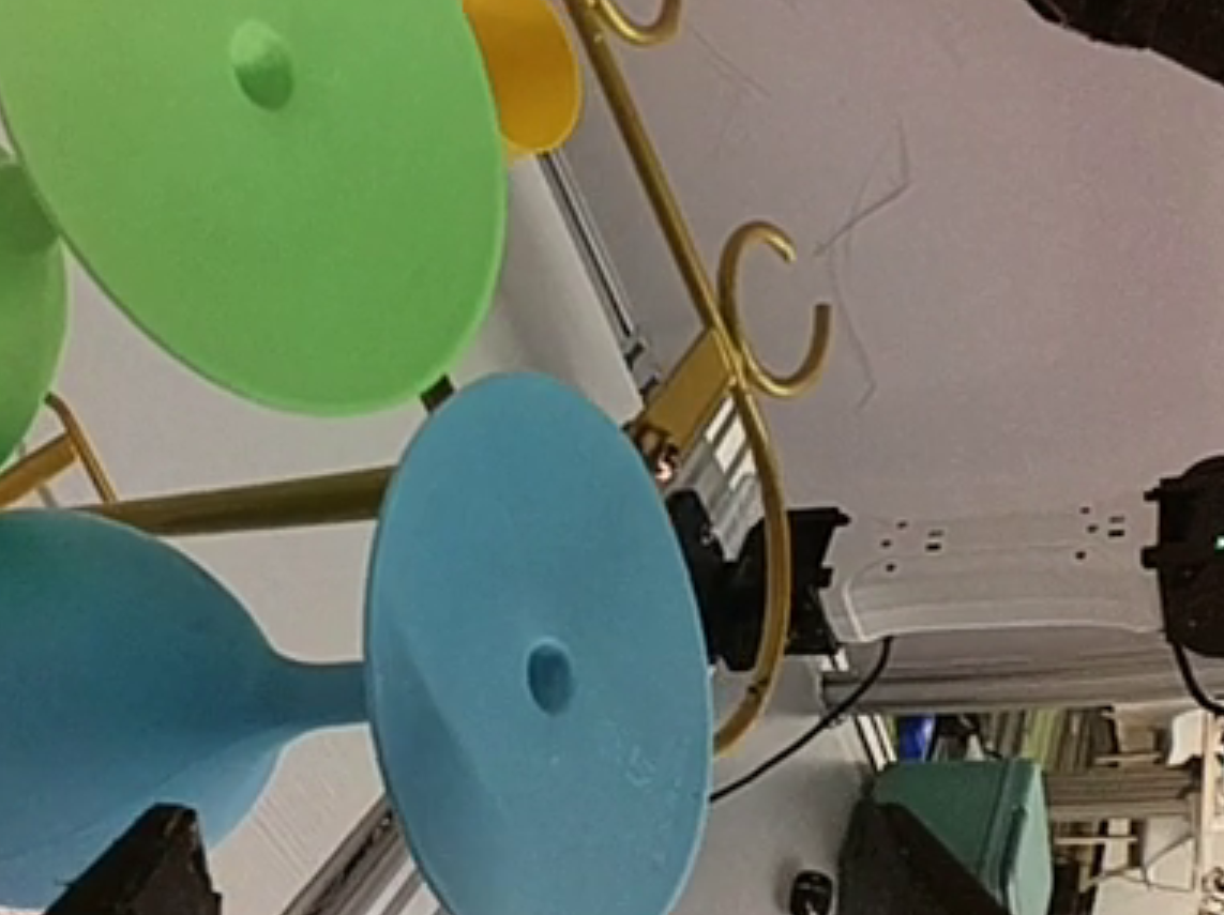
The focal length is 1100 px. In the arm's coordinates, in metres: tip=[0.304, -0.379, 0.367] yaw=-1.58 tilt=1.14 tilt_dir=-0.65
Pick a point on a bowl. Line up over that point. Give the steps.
Bowl: at (20, 707)
Going straight down, the gripper lands at: (50, 779)
Gap right in the picture ≈ -0.004 m
Gap up in the picture ≈ 0.011 m
Picture right, in the arm's axes = (cos(yaw), sin(yaw)) = (cos(-1.58), sin(-1.58)) = (-0.009, -1.000)
Picture up, in the arm's axes = (-sin(yaw), cos(yaw)) = (1.000, -0.009)
Move = gap right · picture right + gap up · picture up = -0.004 · (-0.009, -1.000) + 0.011 · (1.000, -0.009) = (0.011, 0.004) m
Goal = tip + move = (0.304, -0.379) + (0.011, 0.004) = (0.315, -0.375) m
Distance to move = √(0.011² + 0.004²) = 0.012 m
Lined up to begin with (within 0.02 m)? 0.012 < 0.02, so yes
